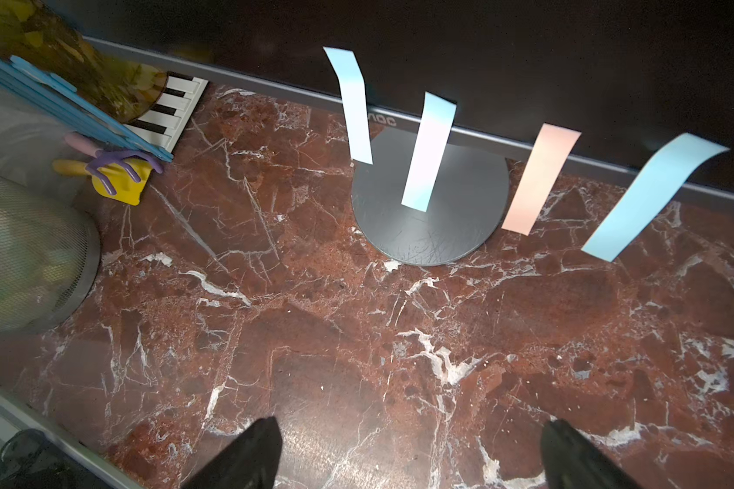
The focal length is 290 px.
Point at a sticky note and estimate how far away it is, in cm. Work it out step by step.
Pixel: (663, 175)
Endpoints: (635, 179), (663, 207)
Size in pixels = sqrt((663 - 635)^2 + (207 - 179)^2) = 40 px
True size: about 2.1 cm
Depth = focal length * true size / size in pixels = 290 * 2.1 / 40 = 15.2 cm
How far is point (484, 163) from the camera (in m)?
0.362
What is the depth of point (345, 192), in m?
0.400
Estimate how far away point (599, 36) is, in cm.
10.8
